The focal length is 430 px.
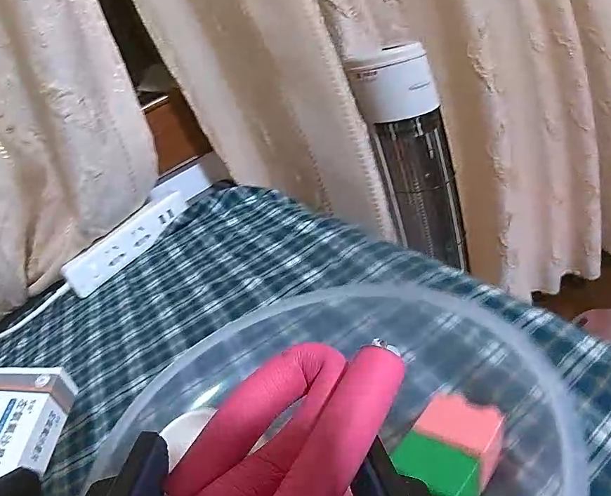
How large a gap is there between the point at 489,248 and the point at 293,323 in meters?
0.767

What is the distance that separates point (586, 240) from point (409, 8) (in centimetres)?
82.7

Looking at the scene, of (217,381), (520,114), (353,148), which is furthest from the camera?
(520,114)

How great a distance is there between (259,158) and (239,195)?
12.1 centimetres

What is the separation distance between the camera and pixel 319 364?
0.394 ft

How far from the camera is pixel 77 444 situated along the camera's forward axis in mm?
250

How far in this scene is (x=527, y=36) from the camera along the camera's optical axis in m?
0.793

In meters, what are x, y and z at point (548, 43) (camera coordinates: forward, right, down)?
(0.828, 0.578, -0.511)

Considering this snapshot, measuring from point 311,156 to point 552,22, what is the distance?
0.749m

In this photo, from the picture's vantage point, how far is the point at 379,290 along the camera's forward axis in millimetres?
233

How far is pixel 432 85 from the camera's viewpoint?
57.6 cm

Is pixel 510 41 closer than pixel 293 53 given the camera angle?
No

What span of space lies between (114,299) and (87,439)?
8.43 inches

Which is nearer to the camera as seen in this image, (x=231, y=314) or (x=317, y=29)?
(x=231, y=314)

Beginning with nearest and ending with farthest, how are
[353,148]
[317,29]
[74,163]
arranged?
[74,163] → [317,29] → [353,148]

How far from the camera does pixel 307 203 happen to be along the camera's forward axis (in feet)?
2.156

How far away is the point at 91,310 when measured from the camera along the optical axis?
17.43 inches

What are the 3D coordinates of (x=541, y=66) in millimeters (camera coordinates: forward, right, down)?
(837, 548, -443)

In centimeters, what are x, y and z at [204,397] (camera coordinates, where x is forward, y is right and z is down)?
(24.0, -6.0, 8.8)

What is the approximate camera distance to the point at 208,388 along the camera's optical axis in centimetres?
24.2

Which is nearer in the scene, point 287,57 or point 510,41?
point 287,57

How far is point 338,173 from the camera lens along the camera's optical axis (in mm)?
595

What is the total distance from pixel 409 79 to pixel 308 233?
30.6cm
